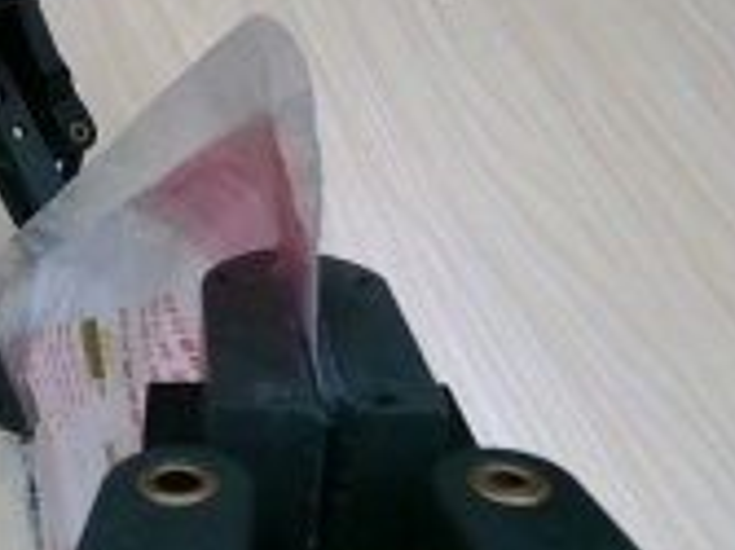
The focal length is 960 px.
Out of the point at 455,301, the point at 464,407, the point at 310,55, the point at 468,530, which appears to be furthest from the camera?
the point at 310,55

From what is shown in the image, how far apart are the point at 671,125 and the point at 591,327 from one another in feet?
0.46

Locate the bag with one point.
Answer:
(151,244)

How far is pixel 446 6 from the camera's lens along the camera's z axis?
0.52m

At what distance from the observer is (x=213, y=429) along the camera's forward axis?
0.08 meters

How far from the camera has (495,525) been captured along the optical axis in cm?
6.9

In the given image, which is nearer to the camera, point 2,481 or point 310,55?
point 2,481

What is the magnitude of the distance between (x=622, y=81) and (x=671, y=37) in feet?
0.18

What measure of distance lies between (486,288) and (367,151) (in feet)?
0.28

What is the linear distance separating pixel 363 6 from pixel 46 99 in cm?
29.8

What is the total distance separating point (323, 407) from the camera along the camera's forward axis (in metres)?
0.08

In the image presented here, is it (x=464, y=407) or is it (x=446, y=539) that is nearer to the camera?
(x=446, y=539)

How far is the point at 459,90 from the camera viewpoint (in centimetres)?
48.8

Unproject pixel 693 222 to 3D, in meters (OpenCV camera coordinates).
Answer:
(0.147, -0.024, 0.473)

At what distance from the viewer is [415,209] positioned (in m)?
0.44

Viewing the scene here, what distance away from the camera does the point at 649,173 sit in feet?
1.59

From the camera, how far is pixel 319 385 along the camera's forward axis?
0.09 meters

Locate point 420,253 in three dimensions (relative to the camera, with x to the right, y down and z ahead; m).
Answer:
(0.021, -0.009, 0.424)
